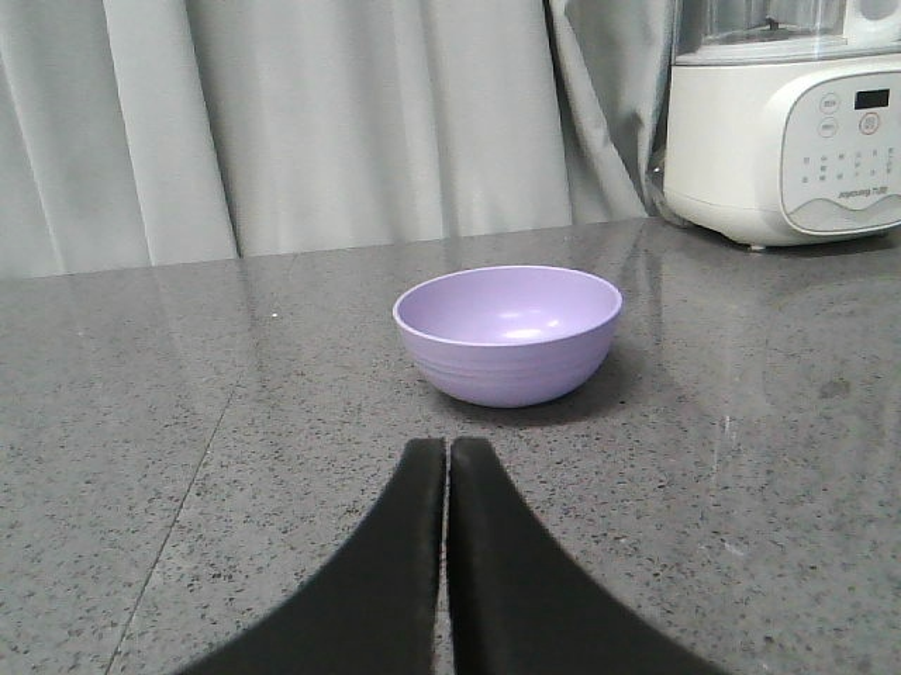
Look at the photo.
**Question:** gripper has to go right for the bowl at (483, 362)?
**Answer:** Yes.

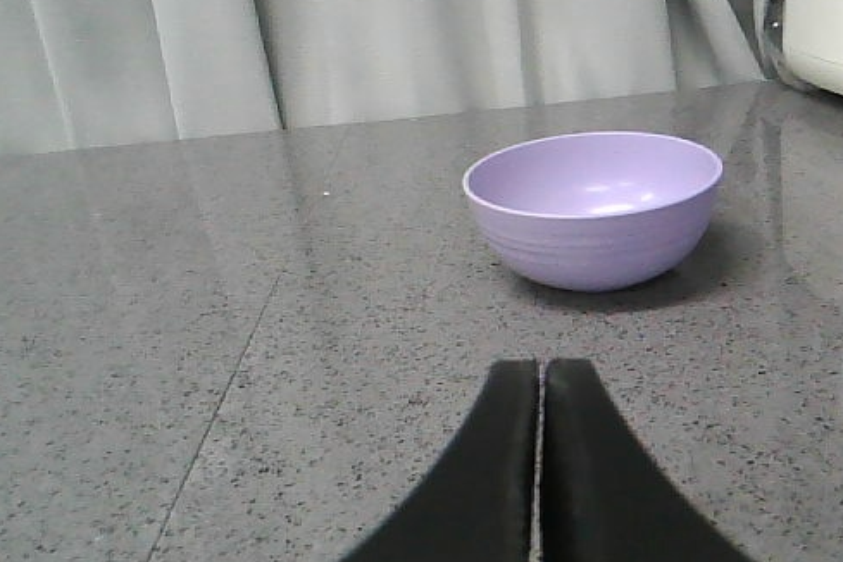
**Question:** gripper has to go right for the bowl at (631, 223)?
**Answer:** Yes.

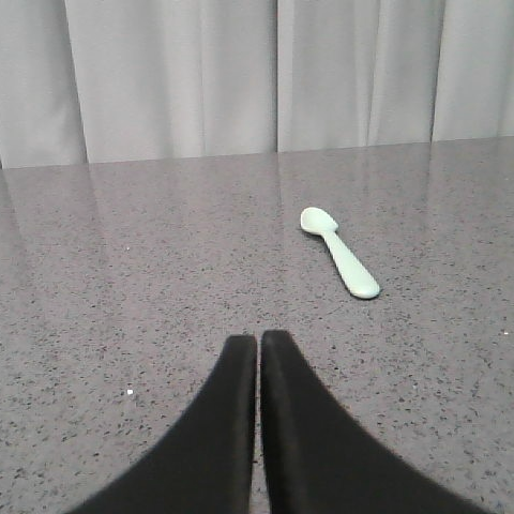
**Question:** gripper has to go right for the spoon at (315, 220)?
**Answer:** Yes.

